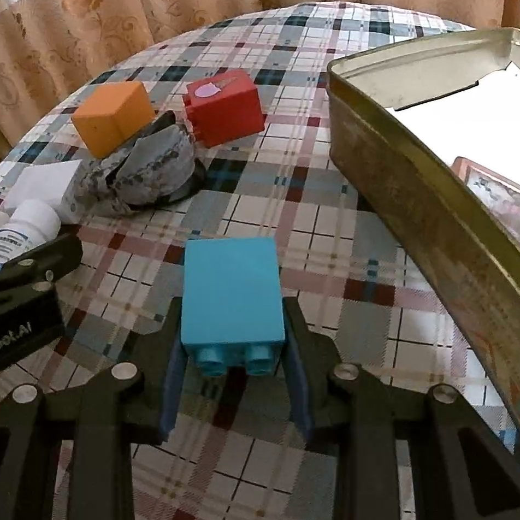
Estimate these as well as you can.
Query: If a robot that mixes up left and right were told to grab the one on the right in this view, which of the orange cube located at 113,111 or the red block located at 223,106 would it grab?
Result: the orange cube
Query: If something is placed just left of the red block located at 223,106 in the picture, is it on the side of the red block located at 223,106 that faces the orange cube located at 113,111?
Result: yes
